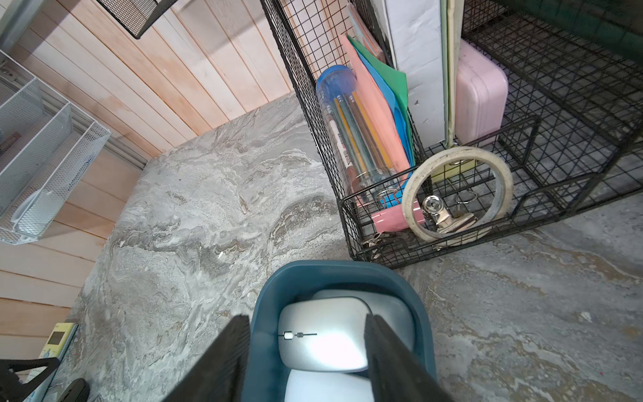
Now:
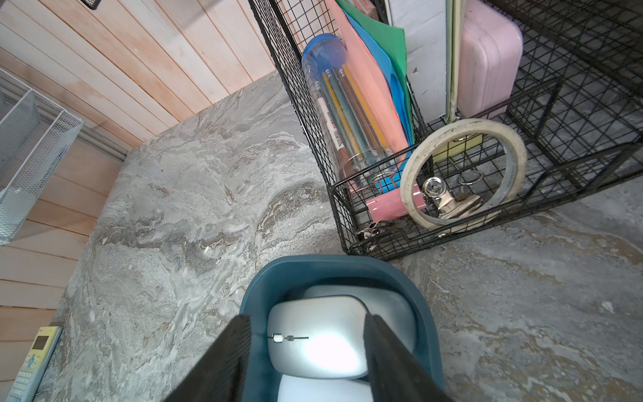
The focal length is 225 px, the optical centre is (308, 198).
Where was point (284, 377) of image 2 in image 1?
[293, 371]
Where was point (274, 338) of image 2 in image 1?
[285, 335]
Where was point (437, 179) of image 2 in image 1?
[435, 197]
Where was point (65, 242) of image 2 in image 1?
[84, 243]
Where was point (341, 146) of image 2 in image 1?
[349, 164]
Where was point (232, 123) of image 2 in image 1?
[248, 139]
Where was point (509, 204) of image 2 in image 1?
[498, 221]
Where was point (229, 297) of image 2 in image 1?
[241, 300]
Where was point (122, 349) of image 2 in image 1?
[136, 346]
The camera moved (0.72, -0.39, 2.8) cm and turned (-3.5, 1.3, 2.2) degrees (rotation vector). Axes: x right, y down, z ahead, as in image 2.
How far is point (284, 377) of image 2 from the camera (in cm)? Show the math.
Same point in image 1: (293, 371)
Lens distortion: small, but non-square pixels can throw off triangulation
Depth by eye ~ 21.3 cm
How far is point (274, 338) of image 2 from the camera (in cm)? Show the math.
Same point in image 1: (285, 335)
Lens distortion: small, but non-square pixels can throw off triangulation
Depth by eye ~ 21.1 cm
